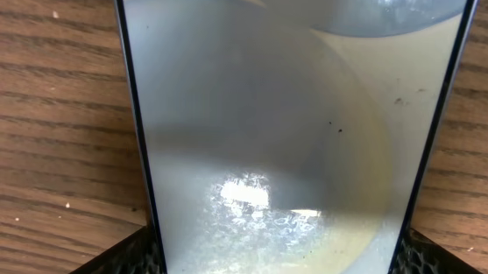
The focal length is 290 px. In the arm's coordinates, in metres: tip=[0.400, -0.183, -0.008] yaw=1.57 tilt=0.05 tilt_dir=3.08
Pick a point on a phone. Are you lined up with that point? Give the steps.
Phone: at (291, 73)
Spot straight below the gripper: (278, 240)
Gap right in the image ≈ 0.003 m
Gap up in the image ≈ 0.056 m
Image right, in the arm's axes = (cos(yaw), sin(yaw)) = (cos(1.57), sin(1.57)) = (0.001, 1.000)
Image up, in the arm's axes = (-sin(yaw), cos(yaw)) = (-1.000, 0.001)
Move = gap right * image right + gap up * image up = 0.003 * (0.001, 1.000) + 0.056 * (-1.000, 0.001) = (-0.056, 0.003) m
New position = tip + move = (0.400, -0.183) + (-0.056, 0.003) = (0.344, -0.180) m
Length of the move = sqrt((-0.056)^2 + 0.003^2) = 0.056 m
Lined up (within 0.02 m)? 0.056 >= 0.02, so no
